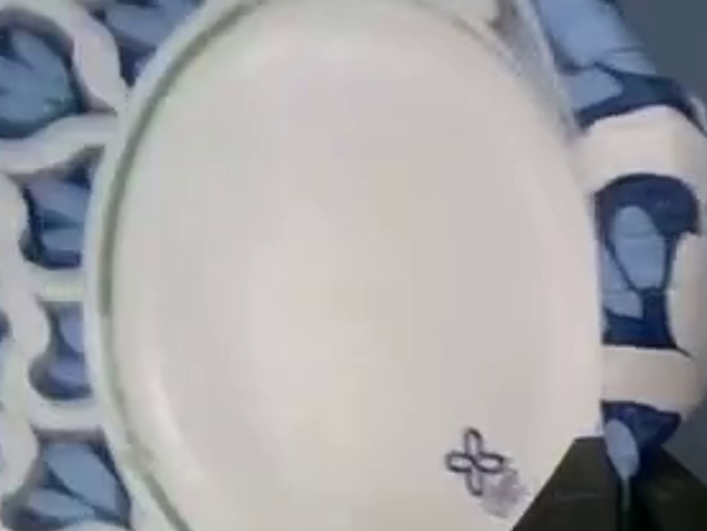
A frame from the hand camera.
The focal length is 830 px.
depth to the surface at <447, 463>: 153 millimeters
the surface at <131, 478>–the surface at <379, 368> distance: 64 millimeters
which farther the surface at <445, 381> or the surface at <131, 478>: The surface at <131, 478>
